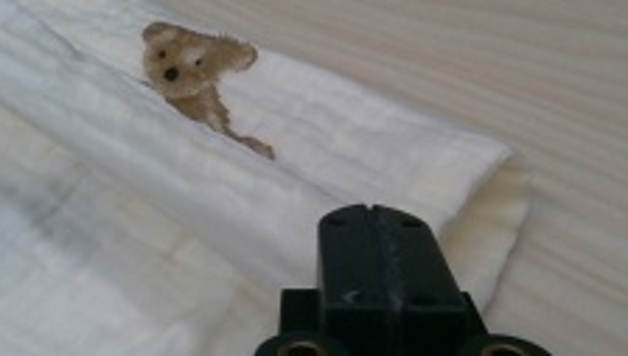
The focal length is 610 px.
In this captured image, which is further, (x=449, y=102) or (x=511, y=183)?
(x=449, y=102)

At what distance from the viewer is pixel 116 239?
7.08 inches

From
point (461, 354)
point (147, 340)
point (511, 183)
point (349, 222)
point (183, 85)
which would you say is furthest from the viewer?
point (183, 85)

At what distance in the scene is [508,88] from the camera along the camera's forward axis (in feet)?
0.69

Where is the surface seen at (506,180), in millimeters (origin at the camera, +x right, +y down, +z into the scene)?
(57, 1, 183)

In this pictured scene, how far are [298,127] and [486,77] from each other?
7.1 cm

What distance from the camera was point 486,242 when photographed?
0.17m

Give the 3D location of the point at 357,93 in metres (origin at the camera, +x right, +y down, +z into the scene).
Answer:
(0.014, -0.027, 0.197)

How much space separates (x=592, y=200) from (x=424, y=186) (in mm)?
52

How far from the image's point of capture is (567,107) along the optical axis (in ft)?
0.66

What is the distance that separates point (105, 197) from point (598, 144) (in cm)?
15.5

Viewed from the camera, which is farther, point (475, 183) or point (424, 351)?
point (475, 183)

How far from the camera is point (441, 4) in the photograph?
0.24 meters

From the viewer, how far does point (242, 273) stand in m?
0.17

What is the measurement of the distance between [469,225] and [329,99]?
0.195 ft

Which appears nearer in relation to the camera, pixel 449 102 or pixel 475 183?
pixel 475 183

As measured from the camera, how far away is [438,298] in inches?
2.99

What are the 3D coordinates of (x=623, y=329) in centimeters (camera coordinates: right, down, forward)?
(7.9, 3.9, 15.4)

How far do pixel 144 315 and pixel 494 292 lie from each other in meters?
0.10

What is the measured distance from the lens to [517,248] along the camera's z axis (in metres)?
0.17

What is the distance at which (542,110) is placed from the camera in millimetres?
201

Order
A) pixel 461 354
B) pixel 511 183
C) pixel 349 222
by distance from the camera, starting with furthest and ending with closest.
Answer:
pixel 511 183, pixel 349 222, pixel 461 354

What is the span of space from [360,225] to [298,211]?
0.114 ft
